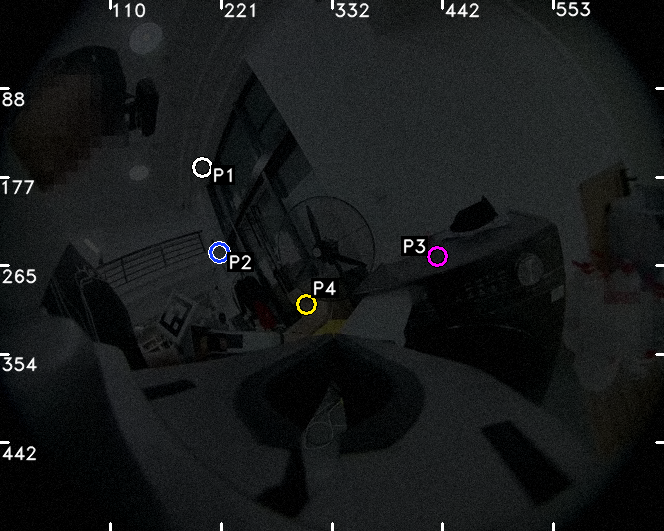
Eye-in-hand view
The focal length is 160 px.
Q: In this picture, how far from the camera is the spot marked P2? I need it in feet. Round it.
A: ~13 feet
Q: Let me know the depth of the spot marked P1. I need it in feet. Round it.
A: ~10 feet
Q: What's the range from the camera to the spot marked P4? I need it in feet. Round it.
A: ~6 feet
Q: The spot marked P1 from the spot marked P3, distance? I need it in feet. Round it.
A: ~17 feet
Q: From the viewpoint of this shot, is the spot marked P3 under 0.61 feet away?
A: no
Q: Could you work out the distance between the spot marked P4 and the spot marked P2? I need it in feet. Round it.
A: ~12 feet
